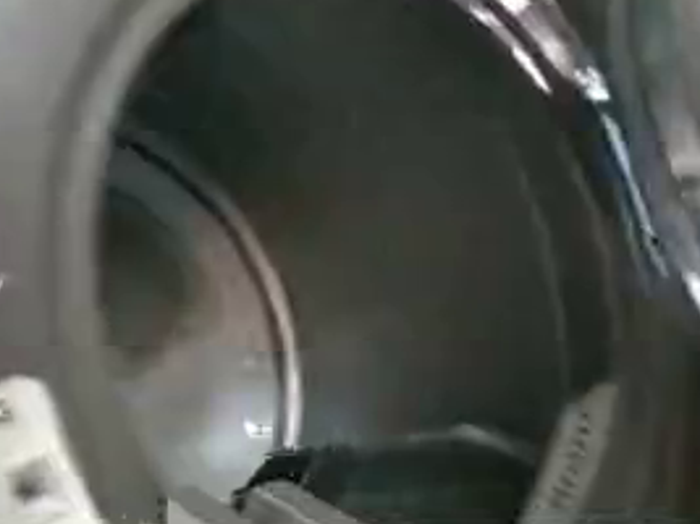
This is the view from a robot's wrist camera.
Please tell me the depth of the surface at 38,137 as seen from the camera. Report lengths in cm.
37.8
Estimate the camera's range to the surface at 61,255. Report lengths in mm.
377
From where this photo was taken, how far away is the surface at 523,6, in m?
0.588
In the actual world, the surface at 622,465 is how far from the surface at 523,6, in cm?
33.8
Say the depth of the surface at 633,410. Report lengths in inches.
24.5
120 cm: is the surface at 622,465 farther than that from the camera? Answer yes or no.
no
